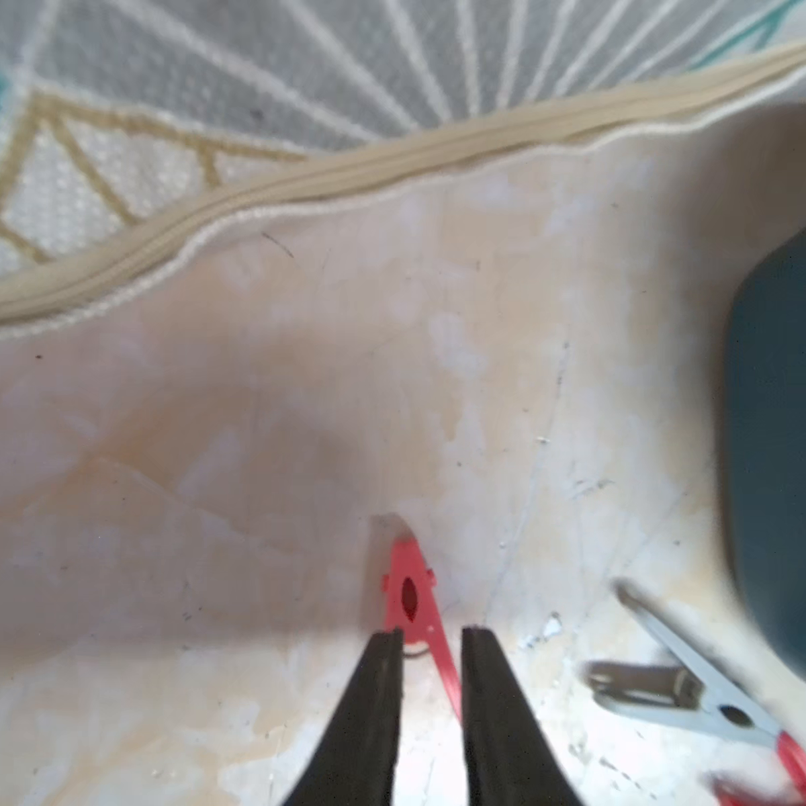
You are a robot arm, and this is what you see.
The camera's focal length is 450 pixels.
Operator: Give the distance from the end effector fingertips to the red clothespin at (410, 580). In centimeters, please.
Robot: 5 centimeters
